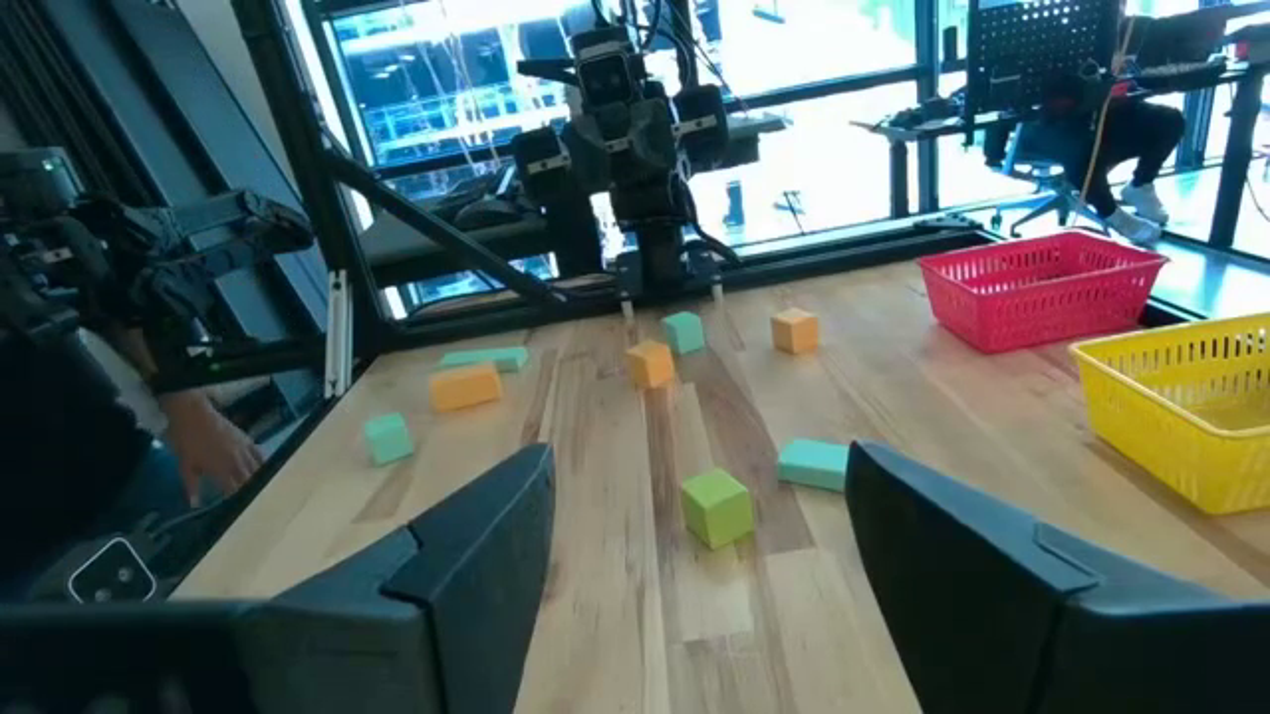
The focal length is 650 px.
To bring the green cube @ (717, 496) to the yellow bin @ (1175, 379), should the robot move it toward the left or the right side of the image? right
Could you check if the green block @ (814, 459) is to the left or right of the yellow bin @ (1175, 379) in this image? left
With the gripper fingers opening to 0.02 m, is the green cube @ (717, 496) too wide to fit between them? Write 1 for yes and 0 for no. 1
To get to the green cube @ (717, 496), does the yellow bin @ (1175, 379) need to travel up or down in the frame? down
